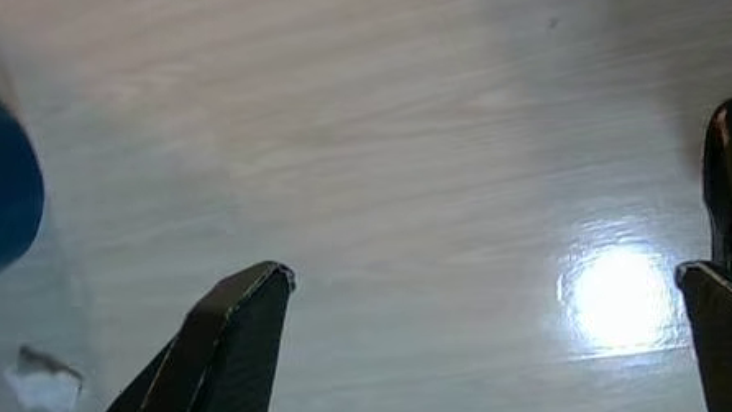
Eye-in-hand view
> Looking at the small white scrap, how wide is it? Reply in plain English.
roughly 3.4 inches
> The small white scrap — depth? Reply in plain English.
That's 30.1 inches.
